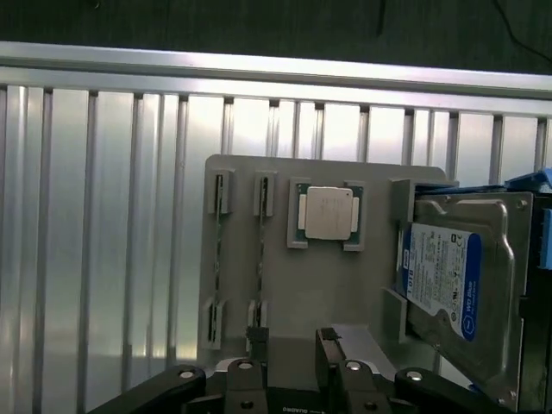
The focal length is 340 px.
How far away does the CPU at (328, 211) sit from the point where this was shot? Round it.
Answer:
28 cm
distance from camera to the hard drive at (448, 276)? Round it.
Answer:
20 cm
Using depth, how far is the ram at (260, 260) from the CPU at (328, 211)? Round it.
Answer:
7 cm
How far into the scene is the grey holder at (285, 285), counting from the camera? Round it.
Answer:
29 cm
